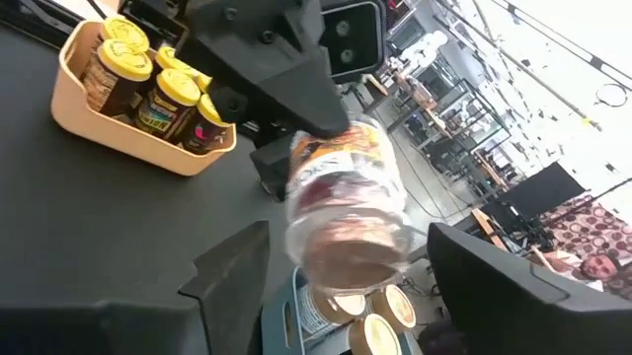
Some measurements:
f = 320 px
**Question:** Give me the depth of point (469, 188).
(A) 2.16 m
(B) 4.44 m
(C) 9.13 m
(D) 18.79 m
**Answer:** (B) 4.44 m

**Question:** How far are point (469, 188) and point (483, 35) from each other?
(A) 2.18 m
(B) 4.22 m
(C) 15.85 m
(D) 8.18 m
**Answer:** (A) 2.18 m

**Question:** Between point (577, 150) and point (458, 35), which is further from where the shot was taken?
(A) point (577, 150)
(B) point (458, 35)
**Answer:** (B) point (458, 35)

